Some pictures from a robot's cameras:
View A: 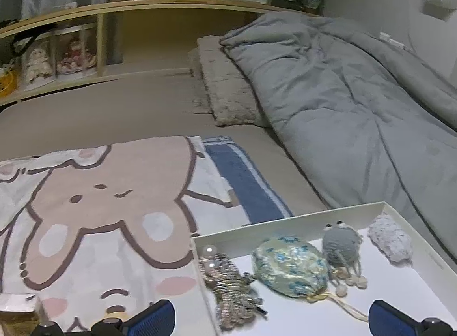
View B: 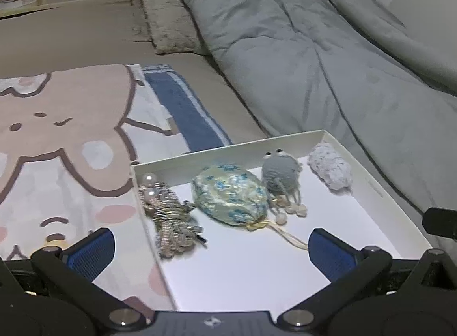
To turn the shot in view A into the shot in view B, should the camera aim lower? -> yes
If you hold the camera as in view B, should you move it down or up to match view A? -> up
